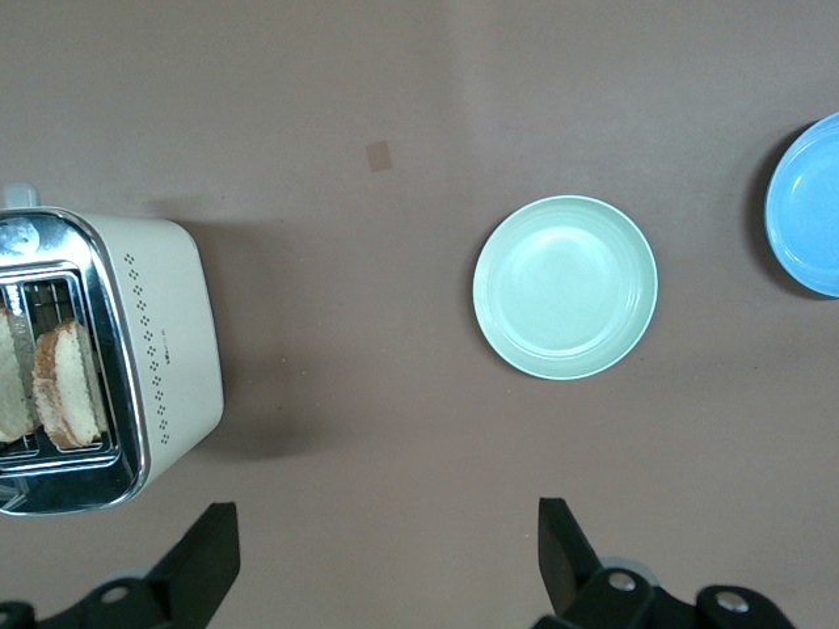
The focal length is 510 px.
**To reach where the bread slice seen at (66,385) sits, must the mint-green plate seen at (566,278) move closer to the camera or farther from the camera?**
Closer.

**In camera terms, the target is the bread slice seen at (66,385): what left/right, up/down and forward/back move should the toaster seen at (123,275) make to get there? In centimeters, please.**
Left 2.8 cm; down 8.6 cm; back 2.7 cm.

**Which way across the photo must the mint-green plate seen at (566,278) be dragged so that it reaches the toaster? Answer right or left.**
Left.

